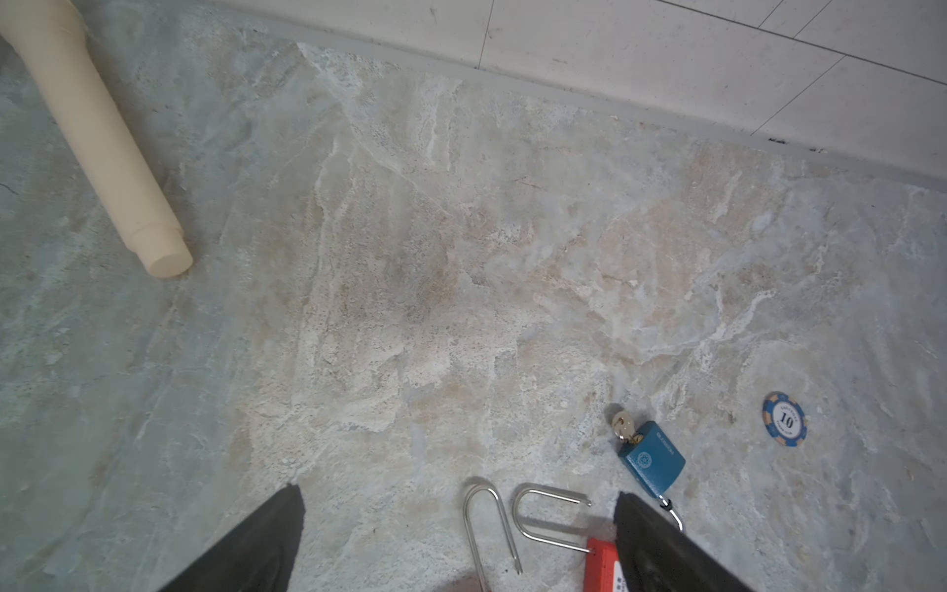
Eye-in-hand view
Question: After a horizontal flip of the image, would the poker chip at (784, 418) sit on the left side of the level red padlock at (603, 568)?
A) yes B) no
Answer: A

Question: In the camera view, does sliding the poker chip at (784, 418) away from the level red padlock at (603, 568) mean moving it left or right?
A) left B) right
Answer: B

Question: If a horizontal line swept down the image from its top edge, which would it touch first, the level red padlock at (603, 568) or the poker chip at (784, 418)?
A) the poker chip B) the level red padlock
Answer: A

